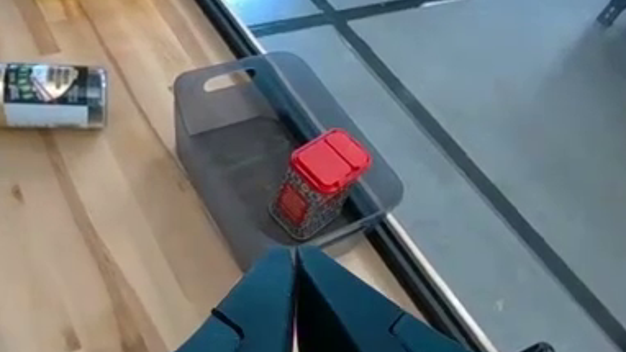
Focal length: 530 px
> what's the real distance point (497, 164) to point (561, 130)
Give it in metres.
0.418 metres
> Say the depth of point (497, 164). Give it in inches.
78.5 inches
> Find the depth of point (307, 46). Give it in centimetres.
210.8 centimetres
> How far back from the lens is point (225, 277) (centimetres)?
45.0 centimetres
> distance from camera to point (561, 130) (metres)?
2.225 metres
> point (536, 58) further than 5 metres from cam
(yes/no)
no
